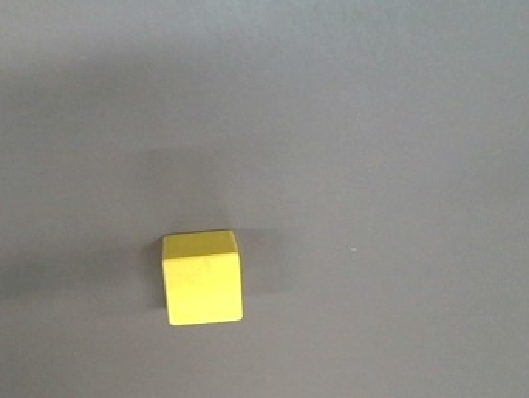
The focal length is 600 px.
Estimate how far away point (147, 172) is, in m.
0.412
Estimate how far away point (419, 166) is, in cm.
41.0
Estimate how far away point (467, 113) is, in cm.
39.6
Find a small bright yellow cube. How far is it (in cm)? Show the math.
Pixel: (201, 262)
Endpoints: (198, 233), (206, 323)
Span in pixels = √((206 − 198)² + (323 − 233)²) = 90 px
Real span ≈ 6.2 cm
Distance = focal length × real span / span in pixels = 600 × 6.2 / 90 = 41.3 cm
